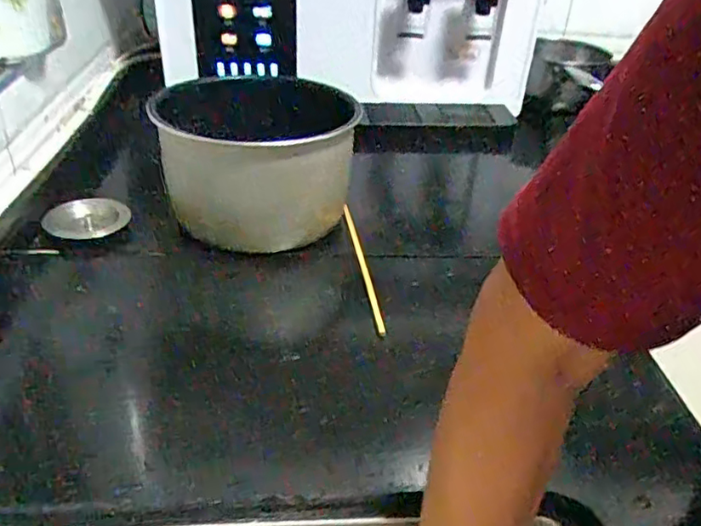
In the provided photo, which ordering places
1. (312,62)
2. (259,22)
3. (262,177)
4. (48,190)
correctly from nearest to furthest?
(262,177), (48,190), (259,22), (312,62)

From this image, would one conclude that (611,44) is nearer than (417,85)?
No

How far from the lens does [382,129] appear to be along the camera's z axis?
0.901 meters

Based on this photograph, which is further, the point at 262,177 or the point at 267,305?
the point at 267,305

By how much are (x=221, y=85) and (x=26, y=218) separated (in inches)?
9.70

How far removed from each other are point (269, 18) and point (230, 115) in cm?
28.1

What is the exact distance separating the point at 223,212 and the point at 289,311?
0.143 meters

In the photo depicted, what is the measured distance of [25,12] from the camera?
626 mm

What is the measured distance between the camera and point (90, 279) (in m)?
0.624

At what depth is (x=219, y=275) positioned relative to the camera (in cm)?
64.4

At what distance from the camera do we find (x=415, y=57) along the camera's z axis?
36.82 inches

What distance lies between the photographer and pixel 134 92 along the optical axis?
3.198 feet

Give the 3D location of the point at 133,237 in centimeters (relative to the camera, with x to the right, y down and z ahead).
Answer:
(-22.3, -2.6, 63.4)

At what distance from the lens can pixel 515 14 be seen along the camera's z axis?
2.974ft

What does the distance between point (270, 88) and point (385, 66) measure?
0.983 ft

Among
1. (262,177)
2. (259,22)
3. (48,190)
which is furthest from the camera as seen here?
(259,22)

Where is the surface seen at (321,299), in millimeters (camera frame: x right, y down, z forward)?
(-34, 41, 700)

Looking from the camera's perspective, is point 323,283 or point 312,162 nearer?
point 312,162

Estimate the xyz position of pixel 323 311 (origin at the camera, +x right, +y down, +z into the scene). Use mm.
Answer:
(-31, 57, 707)

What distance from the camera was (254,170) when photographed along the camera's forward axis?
0.579 meters

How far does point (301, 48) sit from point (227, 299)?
0.520m

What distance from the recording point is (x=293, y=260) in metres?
0.666

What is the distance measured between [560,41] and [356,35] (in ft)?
1.239
